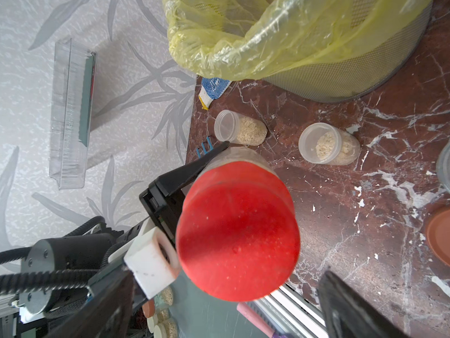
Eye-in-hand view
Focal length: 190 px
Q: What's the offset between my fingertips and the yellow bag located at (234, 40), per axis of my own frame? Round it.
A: Right by 1 centimetre, up by 11 centimetres, forward by 12 centimetres.
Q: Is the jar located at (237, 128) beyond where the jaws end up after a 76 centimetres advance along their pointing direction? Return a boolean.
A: False
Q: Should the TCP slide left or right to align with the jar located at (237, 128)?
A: Right.
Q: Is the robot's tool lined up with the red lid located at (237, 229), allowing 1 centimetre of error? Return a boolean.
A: False
